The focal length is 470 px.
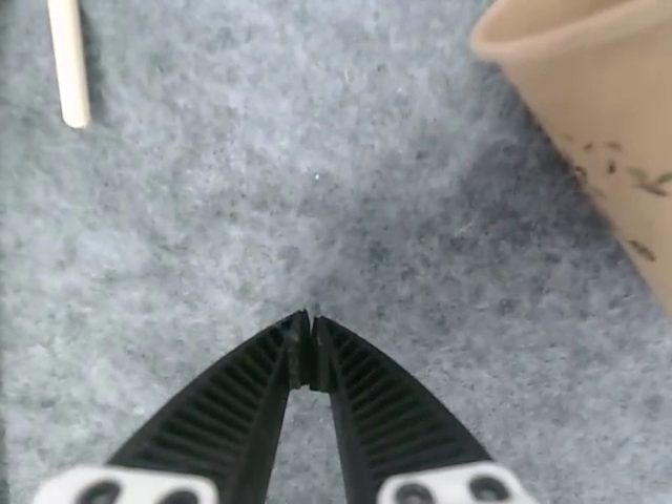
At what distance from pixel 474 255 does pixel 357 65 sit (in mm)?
57

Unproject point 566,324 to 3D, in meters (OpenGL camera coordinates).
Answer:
(0.062, -0.020, -0.134)

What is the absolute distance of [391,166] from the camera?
4.71 inches

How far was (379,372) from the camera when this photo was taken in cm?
10.3

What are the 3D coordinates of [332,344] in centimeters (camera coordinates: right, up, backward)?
(-0.3, -2.2, -11.2)

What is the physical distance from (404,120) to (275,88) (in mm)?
32

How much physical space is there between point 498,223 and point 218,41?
82 mm

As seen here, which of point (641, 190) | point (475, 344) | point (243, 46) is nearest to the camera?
point (641, 190)

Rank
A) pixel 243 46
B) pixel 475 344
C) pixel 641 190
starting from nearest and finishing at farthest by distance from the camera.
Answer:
pixel 641 190, pixel 243 46, pixel 475 344

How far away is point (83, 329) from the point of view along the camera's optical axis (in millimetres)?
128

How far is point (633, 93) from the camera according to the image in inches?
2.53

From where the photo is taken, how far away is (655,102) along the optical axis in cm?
6.3

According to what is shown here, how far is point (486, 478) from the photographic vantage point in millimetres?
76

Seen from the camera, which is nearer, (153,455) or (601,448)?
(153,455)

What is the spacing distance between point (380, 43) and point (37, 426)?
0.141 m

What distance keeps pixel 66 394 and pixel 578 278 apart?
14.6cm

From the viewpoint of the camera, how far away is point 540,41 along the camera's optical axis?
0.070 metres

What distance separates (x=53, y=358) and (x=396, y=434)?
99mm

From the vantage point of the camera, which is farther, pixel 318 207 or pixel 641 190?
pixel 318 207

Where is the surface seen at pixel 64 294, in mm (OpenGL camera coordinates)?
(-74, -11, -125)

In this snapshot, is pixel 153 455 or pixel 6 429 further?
pixel 6 429

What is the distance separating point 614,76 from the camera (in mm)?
64

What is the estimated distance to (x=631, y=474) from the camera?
0.493ft
